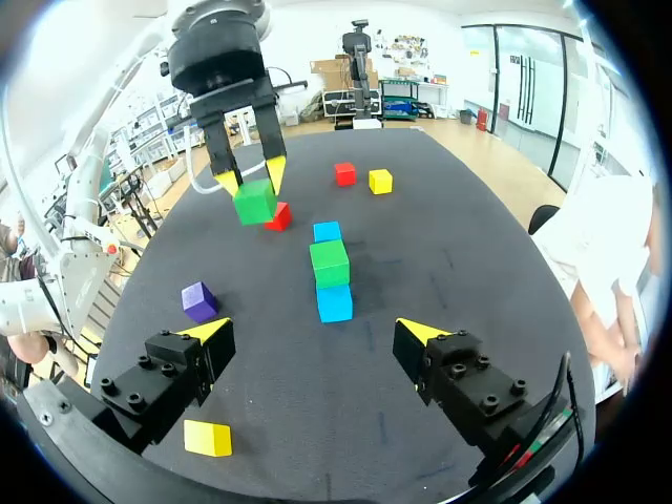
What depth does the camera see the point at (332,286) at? Depth: 19.7 cm.
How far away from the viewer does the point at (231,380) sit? Close to 16.8 cm.
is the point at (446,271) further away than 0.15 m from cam Yes
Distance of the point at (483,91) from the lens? 287.9 cm or so.
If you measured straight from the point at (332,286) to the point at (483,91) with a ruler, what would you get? Best guess: 543.0 cm.
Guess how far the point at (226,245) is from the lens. The camera is 30.5 cm from the point at (226,245).
